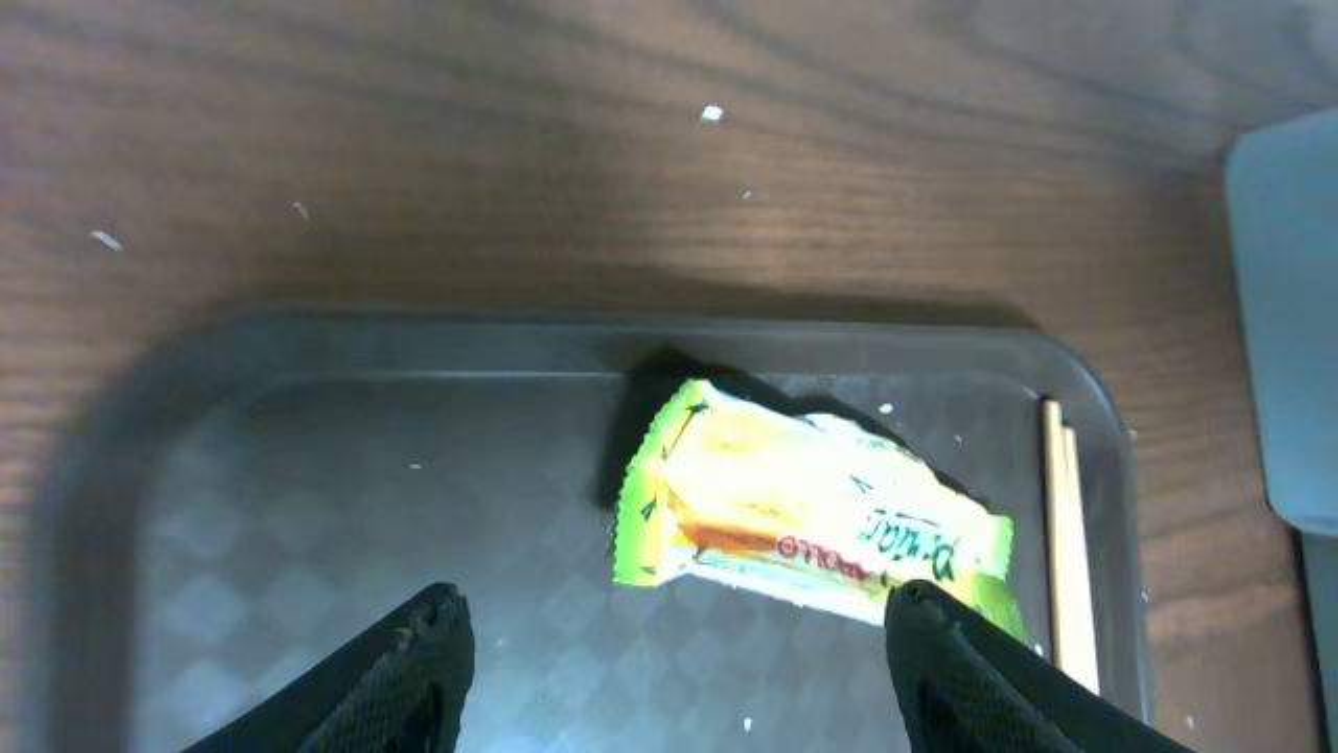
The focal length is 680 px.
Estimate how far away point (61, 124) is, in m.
0.14
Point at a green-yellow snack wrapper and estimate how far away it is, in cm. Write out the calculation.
Position in the image: (782, 505)
Edges: (814, 608), (844, 420)
Size in pixels = √((844 − 814)² + (608 − 420)²) = 190 px
True size ≈ 5.2 cm
Distance = focal length × true size ÷ size in pixels = 680 × 5.2 ÷ 190 = 18.6 cm
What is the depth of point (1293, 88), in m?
0.33
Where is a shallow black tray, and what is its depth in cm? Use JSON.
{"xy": [337, 459], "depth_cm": 15.5}
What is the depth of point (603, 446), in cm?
17.9
